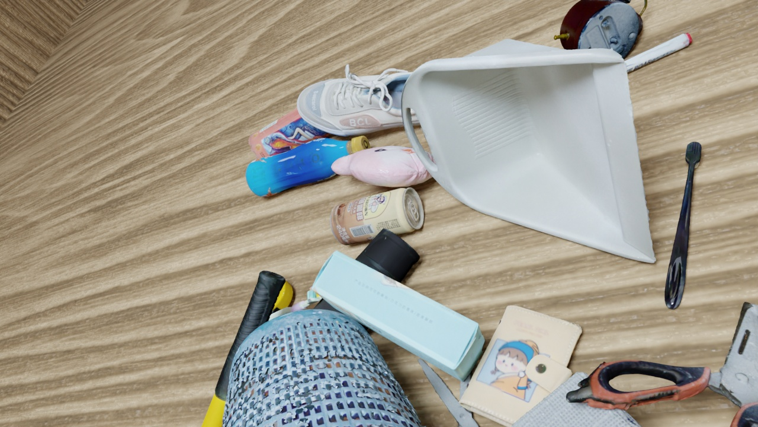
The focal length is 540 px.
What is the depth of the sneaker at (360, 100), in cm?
79.7
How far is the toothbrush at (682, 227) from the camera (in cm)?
52.5
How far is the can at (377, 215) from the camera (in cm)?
72.0
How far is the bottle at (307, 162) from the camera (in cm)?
86.5
